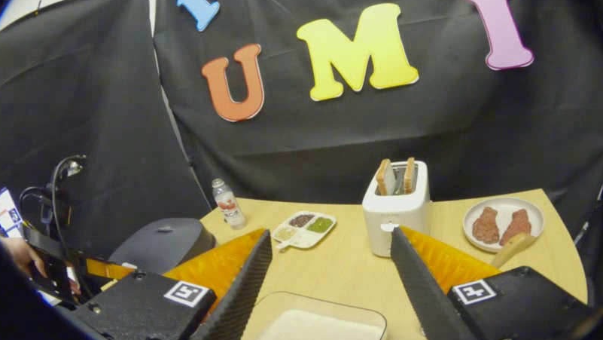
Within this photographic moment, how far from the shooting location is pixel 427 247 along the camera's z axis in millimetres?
113

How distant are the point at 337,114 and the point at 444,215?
0.47 meters

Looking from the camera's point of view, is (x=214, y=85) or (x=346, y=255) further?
(x=214, y=85)

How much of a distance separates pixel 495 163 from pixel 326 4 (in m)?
0.81

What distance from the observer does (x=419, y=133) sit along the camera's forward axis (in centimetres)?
64.9

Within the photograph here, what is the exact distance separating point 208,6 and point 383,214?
3.606ft

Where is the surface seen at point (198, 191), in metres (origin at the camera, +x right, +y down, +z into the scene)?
(-0.531, 0.140, 1.171)

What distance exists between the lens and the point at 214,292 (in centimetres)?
8.1

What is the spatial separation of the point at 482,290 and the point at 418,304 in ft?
0.12

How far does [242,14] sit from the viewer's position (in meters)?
0.74

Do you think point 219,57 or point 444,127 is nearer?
point 444,127

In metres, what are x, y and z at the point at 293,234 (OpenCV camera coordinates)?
(-0.023, 0.201, 0.641)

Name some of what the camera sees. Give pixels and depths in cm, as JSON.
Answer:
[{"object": "light wooden worktop", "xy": [342, 261], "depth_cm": 50.3}]

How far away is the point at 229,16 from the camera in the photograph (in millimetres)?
760

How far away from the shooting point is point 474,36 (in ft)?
1.49

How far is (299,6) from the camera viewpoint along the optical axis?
0.65 m

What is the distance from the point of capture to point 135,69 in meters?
0.90

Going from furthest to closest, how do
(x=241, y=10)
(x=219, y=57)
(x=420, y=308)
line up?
(x=219, y=57) → (x=241, y=10) → (x=420, y=308)
